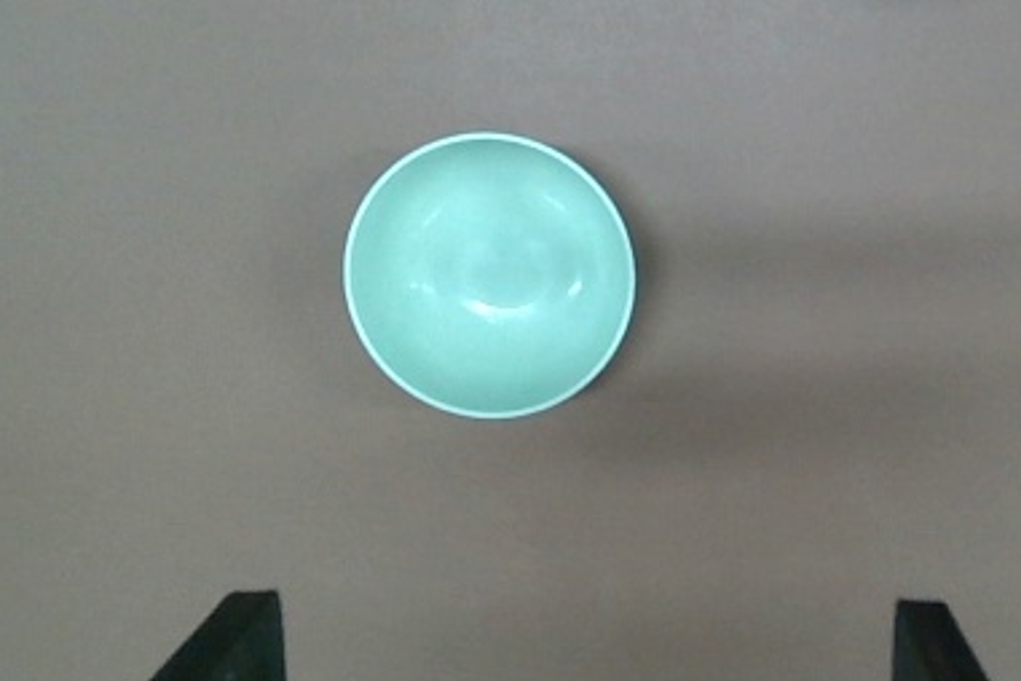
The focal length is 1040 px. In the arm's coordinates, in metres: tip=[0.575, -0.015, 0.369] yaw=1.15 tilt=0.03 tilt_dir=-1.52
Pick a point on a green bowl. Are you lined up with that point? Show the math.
Green bowl: pixel (491, 274)
Where the gripper would land: (659, 264)
Gap right in the image: about -0.085 m
Gap up in the image: about -0.003 m
Image right, in the arm's axes = (cos(yaw), sin(yaw)) = (cos(1.15), sin(1.15)) = (0.408, 0.913)
Image up, in the arm's axes = (-sin(yaw), cos(yaw)) = (-0.913, 0.408)
Move = gap right * image right + gap up * image up = -0.085 * (0.408, 0.913) + (-0.003) * (-0.913, 0.408) = (-0.032, -0.079) m
Goal = tip + move = (0.575, -0.015) + (-0.032, -0.079) = (0.543, -0.094) m
Length of the move = sqrt((-0.032)^2 + (-0.079)^2) = 0.085 m
Lined up (within 0.02 m)? 0.085 >= 0.02, so no
